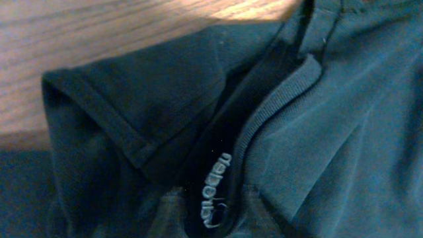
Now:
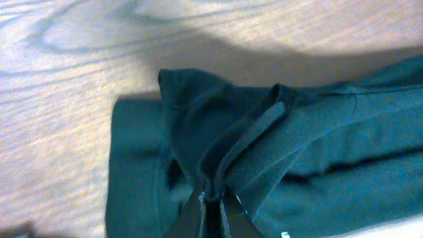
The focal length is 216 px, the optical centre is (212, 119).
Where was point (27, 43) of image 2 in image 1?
out of view
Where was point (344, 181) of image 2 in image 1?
out of view
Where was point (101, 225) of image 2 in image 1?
out of view
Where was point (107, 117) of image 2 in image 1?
out of view
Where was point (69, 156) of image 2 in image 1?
out of view
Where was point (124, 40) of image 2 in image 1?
out of view
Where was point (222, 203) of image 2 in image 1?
on the gripper
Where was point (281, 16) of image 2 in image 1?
out of view
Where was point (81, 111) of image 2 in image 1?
out of view
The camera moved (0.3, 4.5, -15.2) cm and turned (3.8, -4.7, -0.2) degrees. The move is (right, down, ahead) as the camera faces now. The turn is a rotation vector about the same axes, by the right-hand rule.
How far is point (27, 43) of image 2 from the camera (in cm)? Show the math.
Match in image 1: out of view, so can't triangulate
Depth ≈ 25.3 cm
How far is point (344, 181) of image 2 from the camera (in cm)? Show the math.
Match in image 1: out of view, so can't triangulate
Depth ≈ 27.2 cm
